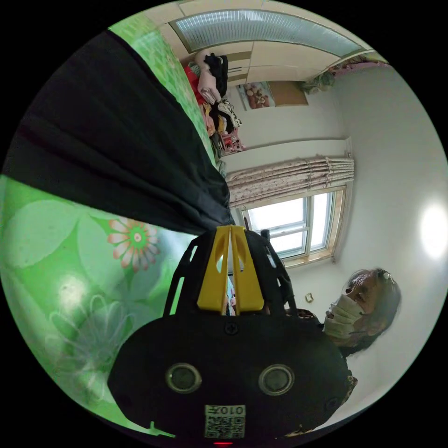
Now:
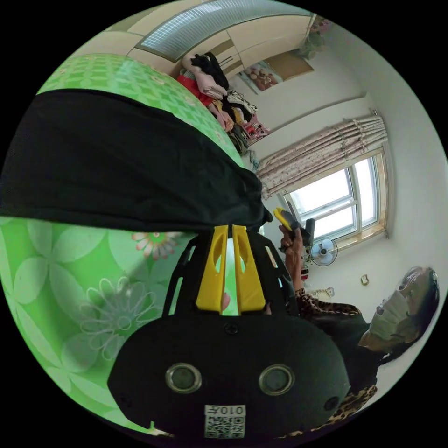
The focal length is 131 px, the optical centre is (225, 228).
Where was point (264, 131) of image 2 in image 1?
[240, 147]
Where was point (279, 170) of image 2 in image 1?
[244, 187]
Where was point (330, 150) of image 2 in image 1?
[295, 179]
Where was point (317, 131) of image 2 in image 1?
[288, 160]
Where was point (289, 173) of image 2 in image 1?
[252, 192]
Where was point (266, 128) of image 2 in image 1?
[242, 144]
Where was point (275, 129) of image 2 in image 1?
[250, 148]
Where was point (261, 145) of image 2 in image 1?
[233, 159]
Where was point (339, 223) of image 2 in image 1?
[288, 244]
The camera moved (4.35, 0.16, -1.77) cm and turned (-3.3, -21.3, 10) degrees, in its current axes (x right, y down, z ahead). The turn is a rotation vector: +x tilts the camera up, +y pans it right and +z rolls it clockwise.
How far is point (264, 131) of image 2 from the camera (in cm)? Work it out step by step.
Match in image 1: (240, 147)
Lens distortion: too large to triangulate
Depth by eye ≈ 149.4 cm
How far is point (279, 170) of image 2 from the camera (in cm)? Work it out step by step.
Match in image 1: (244, 187)
Lens distortion: too large to triangulate
Depth by eye ≈ 154.5 cm
